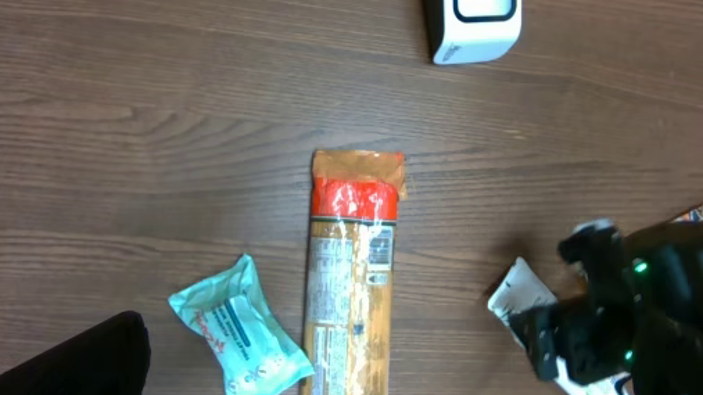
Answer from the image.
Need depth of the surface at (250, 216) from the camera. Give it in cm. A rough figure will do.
46 centimeters
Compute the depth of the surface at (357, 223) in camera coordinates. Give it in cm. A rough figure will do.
45 centimeters
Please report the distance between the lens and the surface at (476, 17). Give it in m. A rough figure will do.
0.45 meters
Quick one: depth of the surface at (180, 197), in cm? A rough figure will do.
45 centimeters
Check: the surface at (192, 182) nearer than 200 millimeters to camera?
no
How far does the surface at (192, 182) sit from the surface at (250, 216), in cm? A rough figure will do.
7 centimeters
